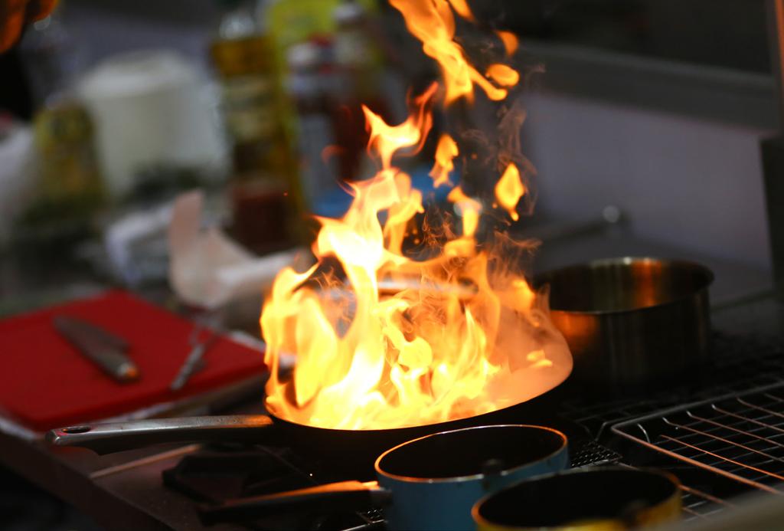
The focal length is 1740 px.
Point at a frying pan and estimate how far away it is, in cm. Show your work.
Pixel: (289, 434)
Edges: (50, 441), (548, 418)
Apparent size = sqrt((548 - 50)^2 + (441 - 418)^2) = 499 px
True size ≈ 43.8 cm
Distance from the camera = focal length * true size / apparent size = 1740 * 43.8 / 499 = 152.7 cm
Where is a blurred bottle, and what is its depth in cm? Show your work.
Pixel: (313, 120)
Edges: (306, 43), (319, 212)
Apparent size = sqrt((319 - 306)^2 + (212 - 43)^2) = 169 px
True size ≈ 24.1 cm
Distance from the camera = focal length * true size / apparent size = 1740 * 24.1 / 169 = 248.1 cm
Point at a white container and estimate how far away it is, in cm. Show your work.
Pixel: (151, 116)
Edges: (84, 77), (225, 160)
Apparent size = sqrt((225 - 84)^2 + (160 - 77)^2) = 164 px
True size ≈ 26.9 cm
Distance from the camera = focal length * true size / apparent size = 1740 * 26.9 / 164 = 285.4 cm
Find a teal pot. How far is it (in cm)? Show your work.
Pixel: (426, 477)
Edges: (207, 522), (564, 450)
Apparent size = sqrt((564 - 207)^2 + (522 - 450)^2) = 364 px
True size ≈ 28.7 cm
Distance from the camera = focal length * true size / apparent size = 1740 * 28.7 / 364 = 137.2 cm
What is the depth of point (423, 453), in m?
1.424
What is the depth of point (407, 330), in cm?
160.5
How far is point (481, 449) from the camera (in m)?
1.429
